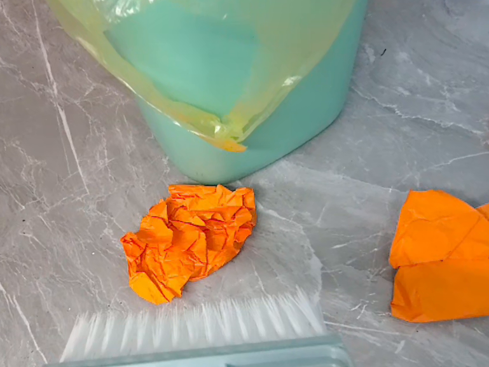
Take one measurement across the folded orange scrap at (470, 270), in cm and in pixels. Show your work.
True size ~ 7.8 cm
Endpoints: (466, 203), (474, 317)
Apparent size = sqrt((474 - 466)**2 + (317 - 203)**2) = 114 px
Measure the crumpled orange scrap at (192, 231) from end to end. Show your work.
True size ~ 11.7 cm
Endpoints: (135, 292), (232, 190)
Apparent size = sqrt((232 - 135)**2 + (292 - 190)**2) = 141 px
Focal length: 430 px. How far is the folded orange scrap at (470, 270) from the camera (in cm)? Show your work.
Depth = focal length * true size / apparent size = 430 * 7.8 / 114 = 29.4 cm
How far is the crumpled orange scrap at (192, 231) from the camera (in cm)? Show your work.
Depth = focal length * true size / apparent size = 430 * 11.7 / 141 = 35.7 cm
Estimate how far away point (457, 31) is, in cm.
43.3
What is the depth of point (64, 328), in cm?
37.3
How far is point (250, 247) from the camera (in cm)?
37.3
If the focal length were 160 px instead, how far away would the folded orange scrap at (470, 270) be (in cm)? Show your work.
Depth = focal length * true size / apparent size = 160 * 7.8 / 114 = 10.9 cm
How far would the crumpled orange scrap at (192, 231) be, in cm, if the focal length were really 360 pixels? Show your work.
Depth = focal length * true size / apparent size = 360 * 11.7 / 141 = 29.9 cm
